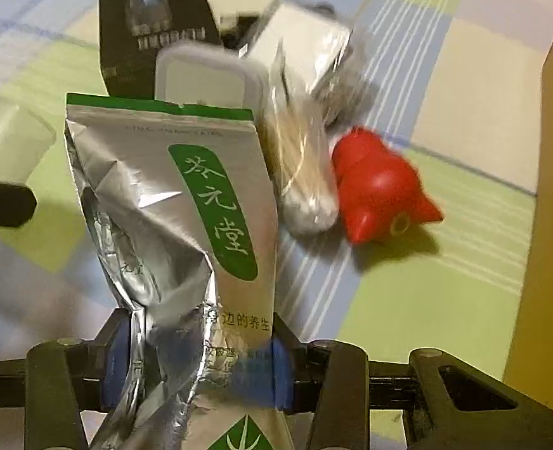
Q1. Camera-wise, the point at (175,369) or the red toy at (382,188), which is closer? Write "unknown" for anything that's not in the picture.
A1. point at (175,369)

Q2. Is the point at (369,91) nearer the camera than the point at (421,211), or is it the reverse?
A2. point at (421,211)

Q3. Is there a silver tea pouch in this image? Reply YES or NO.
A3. YES

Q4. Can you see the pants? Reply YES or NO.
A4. NO

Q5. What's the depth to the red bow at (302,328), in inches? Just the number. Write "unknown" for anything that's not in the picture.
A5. unknown

